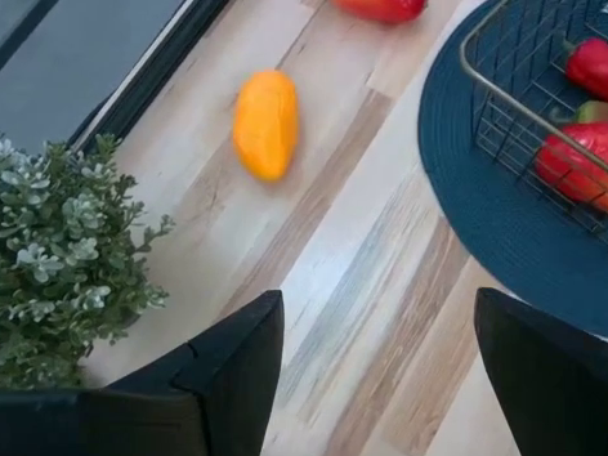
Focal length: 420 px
Pick whichever of the bushy potted plant and the orange pepper seen at [266, 124] is closer to the fingertips.
A. the orange pepper B. the bushy potted plant
Answer:
B. the bushy potted plant
